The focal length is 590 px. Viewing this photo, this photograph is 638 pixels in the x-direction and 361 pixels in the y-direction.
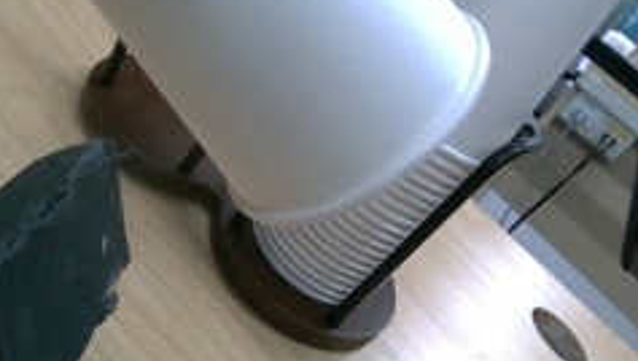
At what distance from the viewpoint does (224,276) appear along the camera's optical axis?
27.2cm

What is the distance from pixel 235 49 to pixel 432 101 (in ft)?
0.141

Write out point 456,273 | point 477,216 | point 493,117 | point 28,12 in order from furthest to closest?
1. point 477,216
2. point 456,273
3. point 28,12
4. point 493,117

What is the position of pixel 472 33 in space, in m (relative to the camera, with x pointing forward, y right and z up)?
(0.136, 0.036, 0.035)

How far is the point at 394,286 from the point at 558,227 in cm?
131.5

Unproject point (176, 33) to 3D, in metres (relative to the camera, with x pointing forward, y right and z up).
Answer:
(0.110, -0.027, 0.028)

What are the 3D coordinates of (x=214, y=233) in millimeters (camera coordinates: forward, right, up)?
(284, -50, -25)

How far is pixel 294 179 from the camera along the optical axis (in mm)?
128

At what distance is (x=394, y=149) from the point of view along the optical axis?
0.124 meters

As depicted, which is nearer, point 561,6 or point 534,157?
point 561,6

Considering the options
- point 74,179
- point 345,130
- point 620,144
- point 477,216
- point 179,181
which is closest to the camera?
point 74,179

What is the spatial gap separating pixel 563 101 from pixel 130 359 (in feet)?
4.643

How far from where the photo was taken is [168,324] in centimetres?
23.5

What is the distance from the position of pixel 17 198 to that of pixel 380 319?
0.804 feet

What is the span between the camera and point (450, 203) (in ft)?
0.774

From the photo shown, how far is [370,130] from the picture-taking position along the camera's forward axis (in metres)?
0.122

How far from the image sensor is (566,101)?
142.6 cm

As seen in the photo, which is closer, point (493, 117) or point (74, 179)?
point (74, 179)

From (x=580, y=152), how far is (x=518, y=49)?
4.412ft

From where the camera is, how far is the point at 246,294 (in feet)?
0.875

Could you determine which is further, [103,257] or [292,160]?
[292,160]

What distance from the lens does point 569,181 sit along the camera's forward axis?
4.814 feet

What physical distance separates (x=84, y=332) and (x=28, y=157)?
0.657ft
